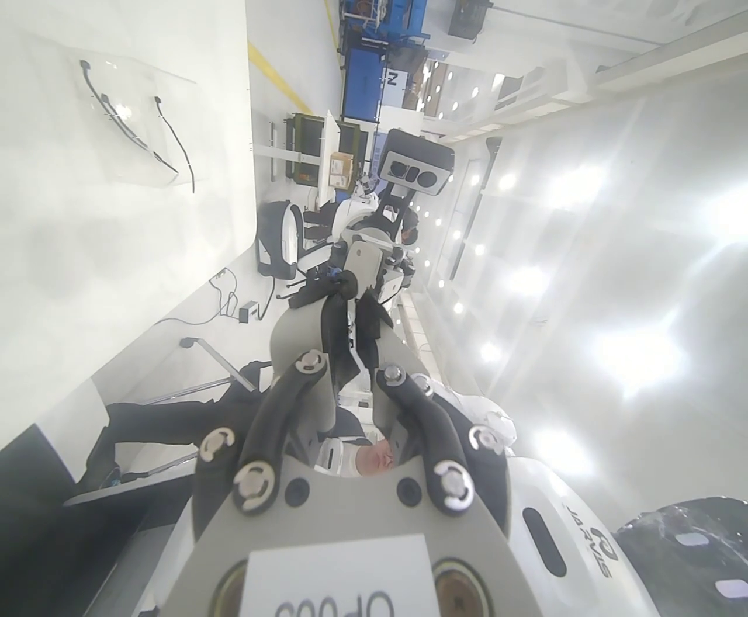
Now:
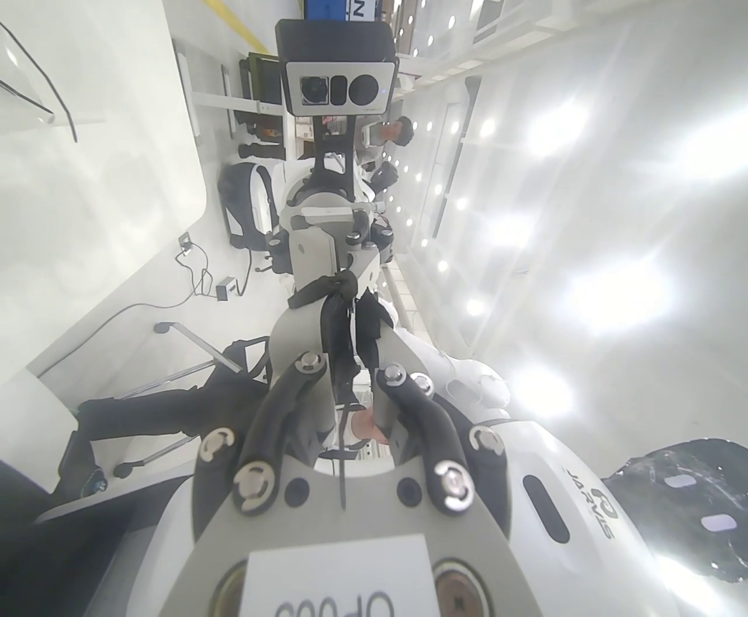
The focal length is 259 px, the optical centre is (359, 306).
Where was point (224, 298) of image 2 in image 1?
[245, 320]
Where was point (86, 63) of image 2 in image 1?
[201, 139]
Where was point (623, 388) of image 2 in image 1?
[655, 457]
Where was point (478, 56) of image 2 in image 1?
[499, 121]
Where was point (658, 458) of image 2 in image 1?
[669, 514]
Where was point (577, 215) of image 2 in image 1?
[597, 268]
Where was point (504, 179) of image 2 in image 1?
[522, 229]
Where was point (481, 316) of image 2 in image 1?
[497, 363]
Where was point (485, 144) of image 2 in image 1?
[505, 196]
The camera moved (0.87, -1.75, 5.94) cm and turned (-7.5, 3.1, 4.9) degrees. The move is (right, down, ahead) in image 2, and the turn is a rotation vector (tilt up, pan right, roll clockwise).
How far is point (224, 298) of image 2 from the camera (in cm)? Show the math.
Match in image 1: (245, 320)
Lens distortion: small
Without the rotation = (245, 320) rotated by (7.5, -3.1, -4.9) degrees = (228, 297)
Shift in x = 228 - 224 = 4 px, too small to triangulate
Depth ≈ 210.2 cm
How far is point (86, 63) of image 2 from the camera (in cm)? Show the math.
Match in image 1: (201, 139)
Lens distortion: small
Without the rotation = (201, 139) rotated by (7.5, -3.1, -4.9) degrees = (146, 96)
Shift in x = 146 - 86 = 60 px
Pixels from centre = 146 - 359 = -213 px
Depth = (focal length × move right - pixels from centre × move ahead) / shift = (259 × 0.87 - (-213) × 5.94) / 60 = (225.33 - (-1265.22)) / 60 = 1490.55 / 60 = 24.8 cm
